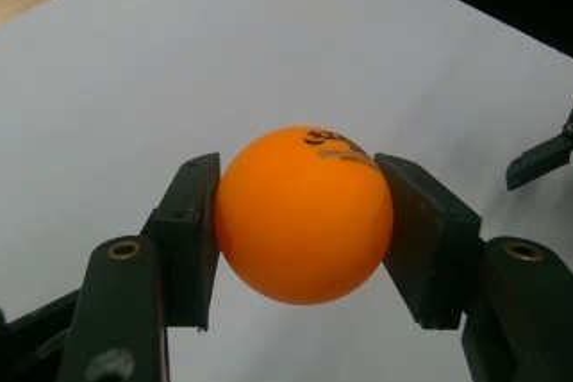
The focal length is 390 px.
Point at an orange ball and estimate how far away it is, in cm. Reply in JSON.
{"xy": [302, 199], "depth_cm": 8.1}
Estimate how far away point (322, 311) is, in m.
0.223
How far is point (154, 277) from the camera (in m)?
0.065
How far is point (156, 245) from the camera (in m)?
0.075
